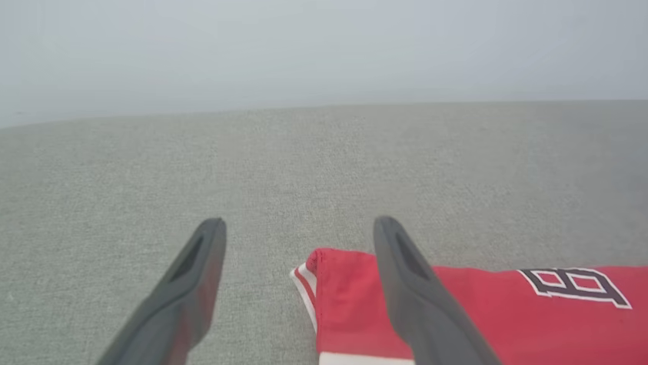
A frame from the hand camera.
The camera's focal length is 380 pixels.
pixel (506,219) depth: 12.1 in.
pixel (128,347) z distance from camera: 2.6 in.
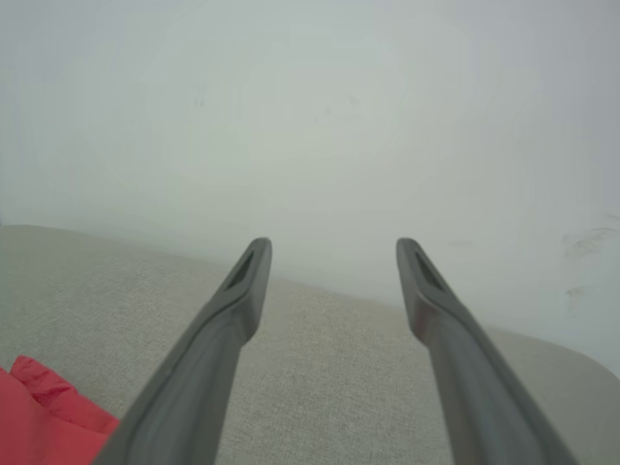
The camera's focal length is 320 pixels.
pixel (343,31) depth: 19.9 in.
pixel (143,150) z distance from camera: 27.4 in.
